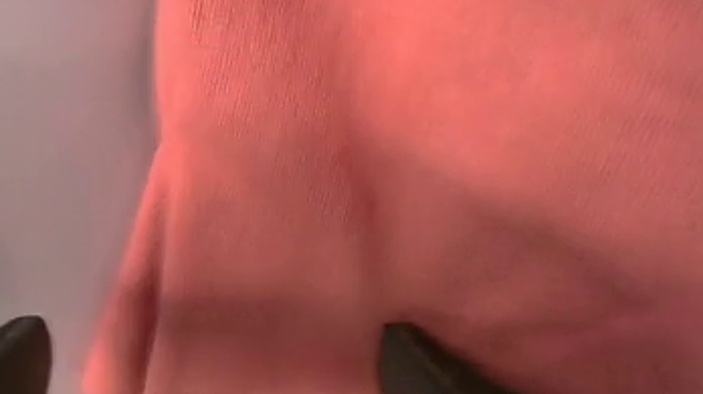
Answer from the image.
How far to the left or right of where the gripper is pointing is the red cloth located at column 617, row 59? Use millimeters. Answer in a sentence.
The lateral move that lines the hand up with the red cloth is 59 millimetres right.
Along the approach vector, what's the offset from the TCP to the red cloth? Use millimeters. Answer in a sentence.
For the fingertips to be even with the red cloth, the arm must advance 10 millimetres.
